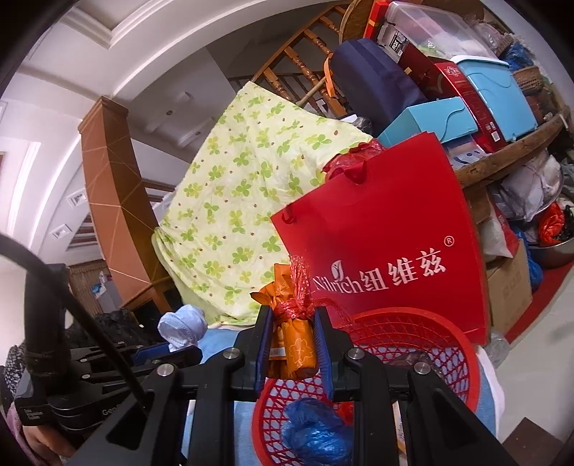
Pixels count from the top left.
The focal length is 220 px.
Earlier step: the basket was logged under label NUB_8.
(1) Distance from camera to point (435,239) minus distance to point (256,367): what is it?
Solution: 15.1 centimetres.
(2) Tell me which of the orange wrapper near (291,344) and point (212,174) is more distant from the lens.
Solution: Point (212,174).
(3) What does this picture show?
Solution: A black gripper holds a shiny orange packet above a red basket, with a cluttered shelf and a large red bag behind it.
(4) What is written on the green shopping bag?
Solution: The bag is red, and it reads "Miniso Märkte" or similar lettering.
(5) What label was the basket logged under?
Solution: NUB_8
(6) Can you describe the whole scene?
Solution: The view is tilted, showing a home with a white ceiling, a wooden railing and a shelf piled with boxes and bags. A large red bag and a pale cloth with a green leafy pattern stand behind a red basket. In front, black gripper fingers hold a shiny orange packet.
